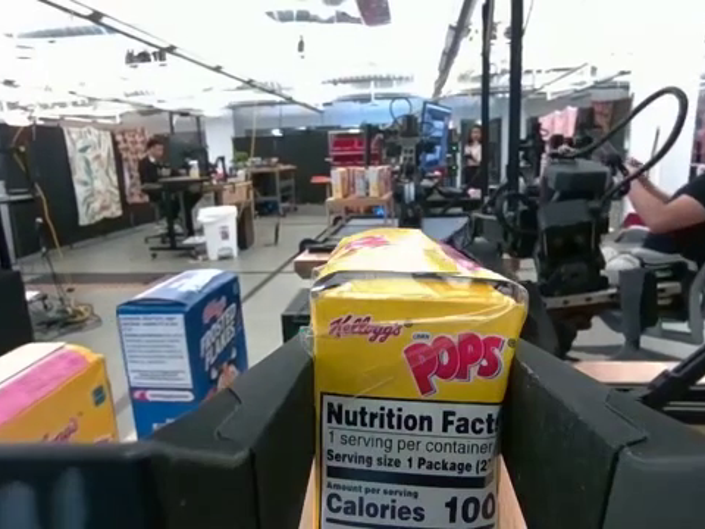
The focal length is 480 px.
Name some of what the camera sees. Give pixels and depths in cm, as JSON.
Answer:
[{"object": "box", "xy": [416, 385], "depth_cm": 8.8}]

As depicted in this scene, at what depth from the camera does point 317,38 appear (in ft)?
18.031

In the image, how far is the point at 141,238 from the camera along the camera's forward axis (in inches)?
264.31

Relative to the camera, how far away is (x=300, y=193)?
6440 mm

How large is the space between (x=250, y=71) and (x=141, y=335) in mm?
6023

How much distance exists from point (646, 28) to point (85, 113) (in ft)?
20.730

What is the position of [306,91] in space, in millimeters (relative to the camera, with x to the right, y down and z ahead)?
(-557, -2084, 5774)

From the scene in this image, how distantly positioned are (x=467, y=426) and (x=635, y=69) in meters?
5.868

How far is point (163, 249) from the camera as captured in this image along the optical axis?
6095mm

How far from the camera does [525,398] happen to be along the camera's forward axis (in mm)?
82

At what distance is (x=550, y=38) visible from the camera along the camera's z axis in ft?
16.011

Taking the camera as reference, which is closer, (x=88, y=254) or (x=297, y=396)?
(x=297, y=396)

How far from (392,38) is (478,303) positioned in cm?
600.7

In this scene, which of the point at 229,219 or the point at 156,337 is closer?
the point at 156,337

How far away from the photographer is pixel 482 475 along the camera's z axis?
88 millimetres

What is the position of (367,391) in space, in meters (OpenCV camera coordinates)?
(0.003, 0.024, 0.088)

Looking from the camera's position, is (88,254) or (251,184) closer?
(88,254)

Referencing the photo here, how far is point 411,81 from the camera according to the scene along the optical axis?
5.711 metres
